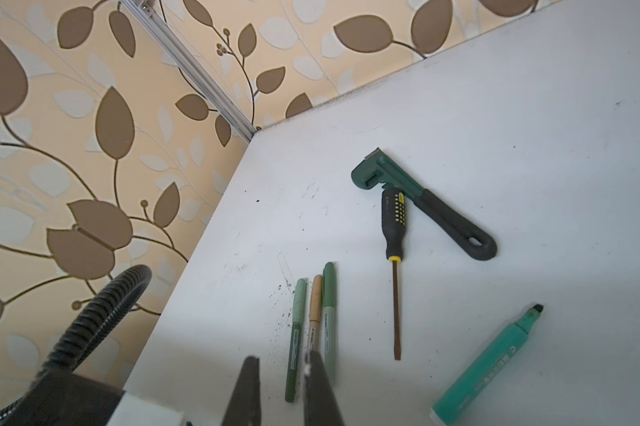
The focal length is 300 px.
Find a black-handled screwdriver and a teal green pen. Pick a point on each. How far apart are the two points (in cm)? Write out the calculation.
Black-handled screwdriver: at (395, 241), depth ≈ 34.3 cm
Teal green pen: at (487, 368), depth ≈ 23.3 cm
Offset across the image ≈ 8.6 cm
Depth offset = 34.3 − 23.3 = 11.0 cm
Straight-line distance = √(offset across the image² + depth offset²) = √(8.6² + 11.0²) = 14.0 cm
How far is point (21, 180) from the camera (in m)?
0.53
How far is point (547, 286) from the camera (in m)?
0.25
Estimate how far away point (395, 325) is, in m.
0.30
